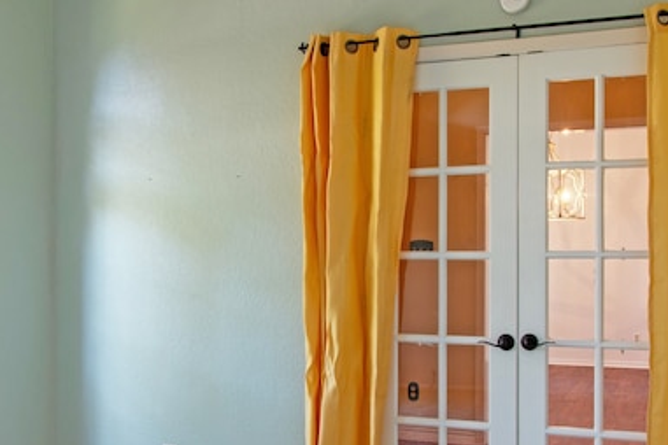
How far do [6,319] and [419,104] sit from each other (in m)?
2.09

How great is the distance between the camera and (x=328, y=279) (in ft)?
11.0

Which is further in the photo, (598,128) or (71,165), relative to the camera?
(71,165)

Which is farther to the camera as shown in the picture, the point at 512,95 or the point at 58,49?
the point at 58,49

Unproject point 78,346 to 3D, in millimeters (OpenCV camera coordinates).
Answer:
(-1251, 603, 3923)

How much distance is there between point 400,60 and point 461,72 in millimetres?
252

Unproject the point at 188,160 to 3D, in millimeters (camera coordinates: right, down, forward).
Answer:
(-669, -285, 3759)

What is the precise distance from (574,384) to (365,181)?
115cm

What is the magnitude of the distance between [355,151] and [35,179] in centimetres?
159

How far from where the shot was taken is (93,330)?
154 inches

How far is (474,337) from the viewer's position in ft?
10.9

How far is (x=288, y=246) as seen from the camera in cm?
357

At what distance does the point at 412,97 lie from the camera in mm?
3399

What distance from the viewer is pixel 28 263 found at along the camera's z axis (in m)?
3.81

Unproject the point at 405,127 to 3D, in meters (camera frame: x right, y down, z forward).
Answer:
(0.29, -0.38, 3.34)

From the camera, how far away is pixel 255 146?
3.65m

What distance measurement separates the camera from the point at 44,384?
153 inches

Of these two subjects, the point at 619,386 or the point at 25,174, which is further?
the point at 25,174

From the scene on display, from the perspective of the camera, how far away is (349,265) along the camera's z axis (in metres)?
3.35

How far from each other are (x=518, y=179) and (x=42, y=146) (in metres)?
2.23

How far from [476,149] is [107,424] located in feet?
7.02
